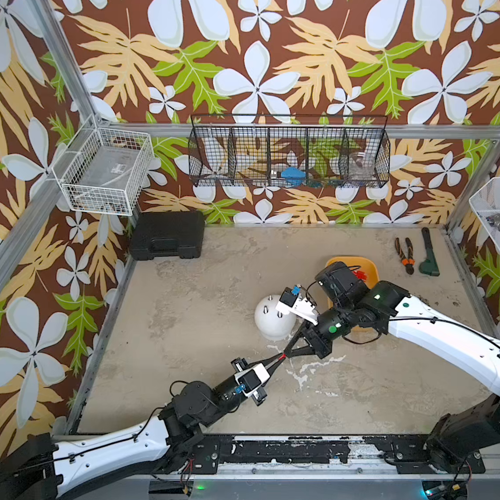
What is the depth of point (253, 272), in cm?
110.1
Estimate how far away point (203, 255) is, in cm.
114.5
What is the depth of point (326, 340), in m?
0.646
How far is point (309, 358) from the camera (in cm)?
90.7
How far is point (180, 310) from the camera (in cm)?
100.7
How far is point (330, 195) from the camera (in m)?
1.162
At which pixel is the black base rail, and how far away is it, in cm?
(406, 454), 74.0 cm
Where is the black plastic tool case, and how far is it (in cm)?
(171, 234), 120.6 cm
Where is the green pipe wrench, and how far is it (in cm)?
(429, 266), 110.2 cm
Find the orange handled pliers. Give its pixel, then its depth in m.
(409, 262), 1.110 m
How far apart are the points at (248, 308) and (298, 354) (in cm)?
36.3
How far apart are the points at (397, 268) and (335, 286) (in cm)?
58.1
